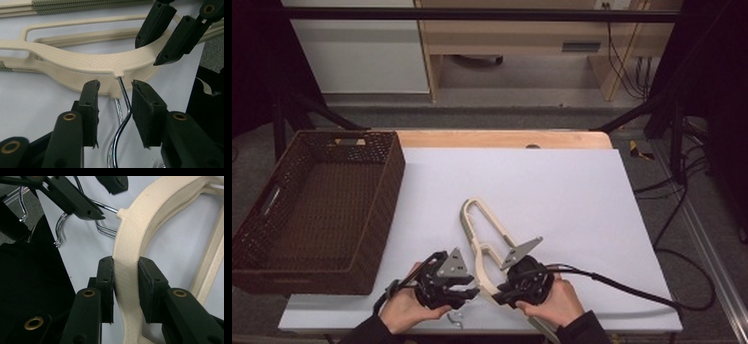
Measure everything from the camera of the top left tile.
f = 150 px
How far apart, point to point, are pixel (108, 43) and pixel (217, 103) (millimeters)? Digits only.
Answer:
232
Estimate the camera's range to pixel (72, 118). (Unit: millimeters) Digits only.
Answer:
69
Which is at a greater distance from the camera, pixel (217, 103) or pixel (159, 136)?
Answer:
pixel (217, 103)
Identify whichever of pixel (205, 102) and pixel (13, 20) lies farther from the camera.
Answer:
pixel (205, 102)
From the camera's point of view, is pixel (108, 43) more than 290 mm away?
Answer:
No
